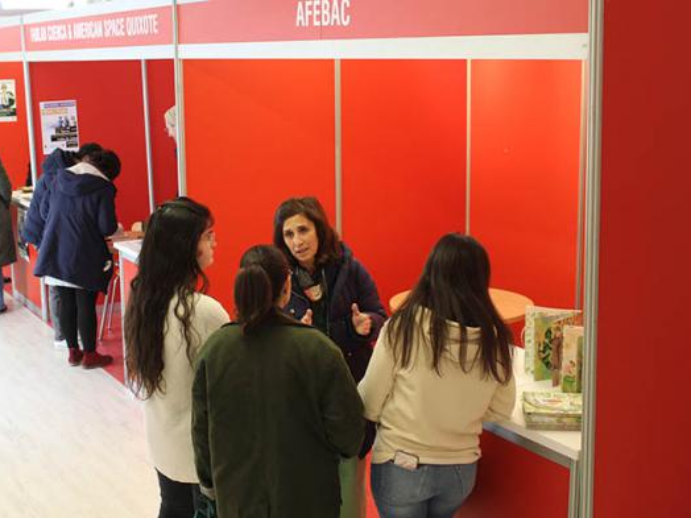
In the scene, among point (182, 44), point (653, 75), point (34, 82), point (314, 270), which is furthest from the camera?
point (34, 82)

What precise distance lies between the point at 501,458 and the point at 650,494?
1.44 feet

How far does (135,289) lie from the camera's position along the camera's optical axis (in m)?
2.87

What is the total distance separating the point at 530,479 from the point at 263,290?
3.19 feet

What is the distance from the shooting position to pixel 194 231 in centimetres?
283

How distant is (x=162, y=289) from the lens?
282 cm

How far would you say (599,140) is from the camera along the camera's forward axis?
8.04ft

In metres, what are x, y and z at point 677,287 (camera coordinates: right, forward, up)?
(0.84, 2.63, -0.07)

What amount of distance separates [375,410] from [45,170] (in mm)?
3884

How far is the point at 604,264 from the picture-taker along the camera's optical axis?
2.52m

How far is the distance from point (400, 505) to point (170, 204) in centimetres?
105

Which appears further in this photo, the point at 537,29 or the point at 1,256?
the point at 1,256

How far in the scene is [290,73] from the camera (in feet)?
15.5

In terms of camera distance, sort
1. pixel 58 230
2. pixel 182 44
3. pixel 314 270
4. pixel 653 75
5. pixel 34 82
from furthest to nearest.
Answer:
pixel 34 82
pixel 58 230
pixel 182 44
pixel 314 270
pixel 653 75

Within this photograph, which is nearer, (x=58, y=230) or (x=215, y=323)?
(x=215, y=323)

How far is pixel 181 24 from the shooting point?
462 cm

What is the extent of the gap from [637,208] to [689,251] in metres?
0.22

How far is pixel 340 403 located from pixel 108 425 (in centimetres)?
305

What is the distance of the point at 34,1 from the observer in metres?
11.0

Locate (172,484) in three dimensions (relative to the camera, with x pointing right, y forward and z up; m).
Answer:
(-0.52, 3.04, -0.67)

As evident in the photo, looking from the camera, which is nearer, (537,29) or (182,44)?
(537,29)

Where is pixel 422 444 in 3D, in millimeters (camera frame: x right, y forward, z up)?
(206, 2749, -497)

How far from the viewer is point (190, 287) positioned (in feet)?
9.31
